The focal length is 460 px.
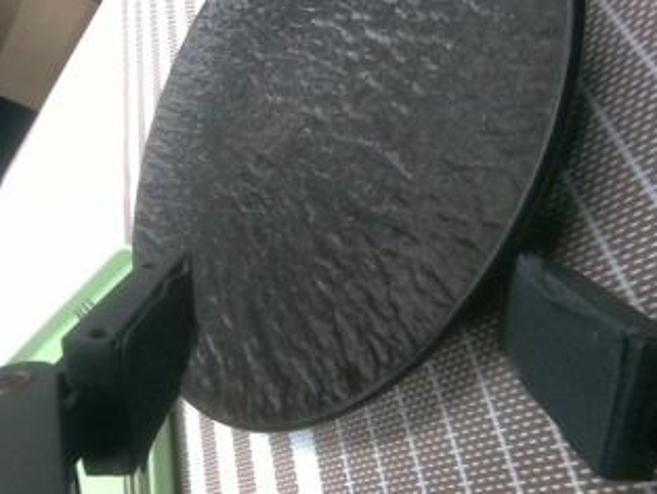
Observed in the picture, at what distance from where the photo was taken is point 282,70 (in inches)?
7.51

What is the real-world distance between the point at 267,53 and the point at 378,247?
11.5 cm

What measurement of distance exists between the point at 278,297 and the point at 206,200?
0.233ft

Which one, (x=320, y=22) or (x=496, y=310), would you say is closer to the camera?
(x=496, y=310)

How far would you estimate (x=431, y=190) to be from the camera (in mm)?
122

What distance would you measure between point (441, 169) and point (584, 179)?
33mm

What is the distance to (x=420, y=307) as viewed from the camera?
4.37 inches

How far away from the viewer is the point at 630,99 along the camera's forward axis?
0.109 meters

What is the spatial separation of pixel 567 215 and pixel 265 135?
0.121 metres

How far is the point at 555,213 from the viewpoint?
115 millimetres

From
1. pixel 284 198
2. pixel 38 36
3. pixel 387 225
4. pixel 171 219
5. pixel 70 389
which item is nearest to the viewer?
pixel 70 389

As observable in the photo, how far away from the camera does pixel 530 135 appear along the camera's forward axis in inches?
3.92

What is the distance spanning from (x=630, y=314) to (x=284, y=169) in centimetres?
13.1

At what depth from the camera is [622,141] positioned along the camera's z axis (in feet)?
0.357

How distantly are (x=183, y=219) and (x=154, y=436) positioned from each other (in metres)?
0.146

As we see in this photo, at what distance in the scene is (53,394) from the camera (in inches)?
2.37

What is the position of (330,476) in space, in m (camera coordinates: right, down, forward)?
(0.001, 0.073, 0.145)

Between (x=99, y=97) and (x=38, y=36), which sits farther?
(x=38, y=36)

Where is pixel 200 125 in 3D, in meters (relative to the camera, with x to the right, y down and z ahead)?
(-0.063, -0.060, 0.221)

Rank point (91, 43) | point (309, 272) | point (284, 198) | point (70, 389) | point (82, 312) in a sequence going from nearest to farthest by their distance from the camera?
point (70, 389)
point (309, 272)
point (284, 198)
point (82, 312)
point (91, 43)

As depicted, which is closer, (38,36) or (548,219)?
(548,219)

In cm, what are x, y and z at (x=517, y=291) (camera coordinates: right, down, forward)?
(3.7, 0.9, 9.1)

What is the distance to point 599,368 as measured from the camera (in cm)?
6.9
